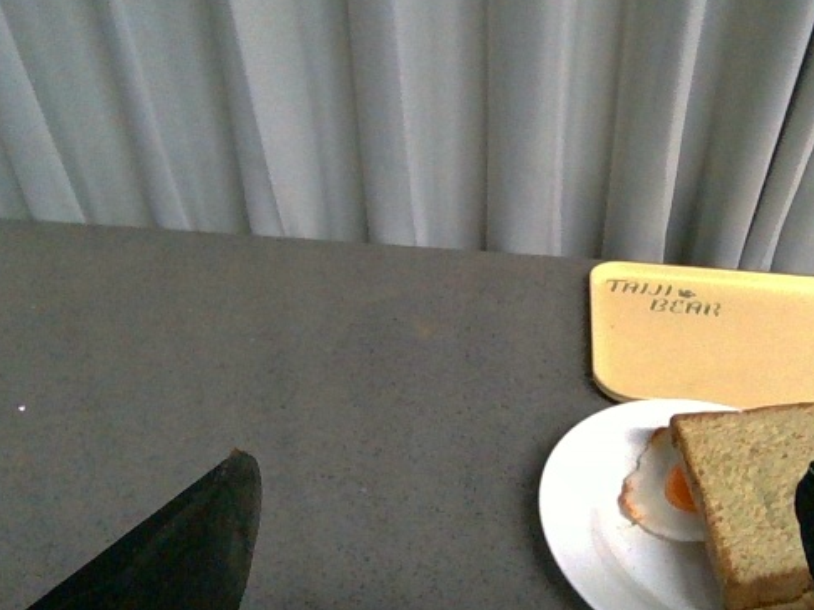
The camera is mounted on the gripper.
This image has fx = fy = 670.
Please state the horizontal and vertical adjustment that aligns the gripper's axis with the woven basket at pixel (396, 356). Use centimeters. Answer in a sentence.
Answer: This photo doesn't show any woven basket.
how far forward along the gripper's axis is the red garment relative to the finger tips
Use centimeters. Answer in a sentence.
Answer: I can't find the red garment in this picture.
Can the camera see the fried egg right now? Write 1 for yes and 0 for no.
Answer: 1
